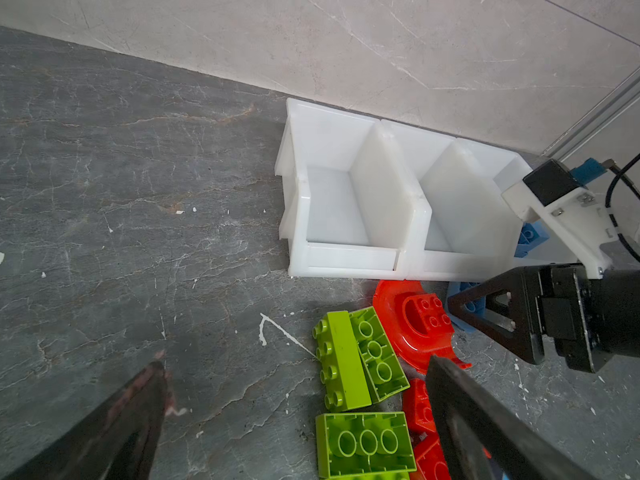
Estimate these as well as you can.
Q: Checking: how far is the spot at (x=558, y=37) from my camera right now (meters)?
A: It's about 0.515 m away.
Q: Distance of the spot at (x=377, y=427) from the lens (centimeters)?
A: The camera is 19.6 cm from the spot at (x=377, y=427).
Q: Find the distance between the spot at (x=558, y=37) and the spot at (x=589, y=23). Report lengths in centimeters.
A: 4.9 cm
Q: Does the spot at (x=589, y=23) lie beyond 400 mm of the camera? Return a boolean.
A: true
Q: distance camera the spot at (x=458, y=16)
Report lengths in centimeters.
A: 45.4 cm, roughly.
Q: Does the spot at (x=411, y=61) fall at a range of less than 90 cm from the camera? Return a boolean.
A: true
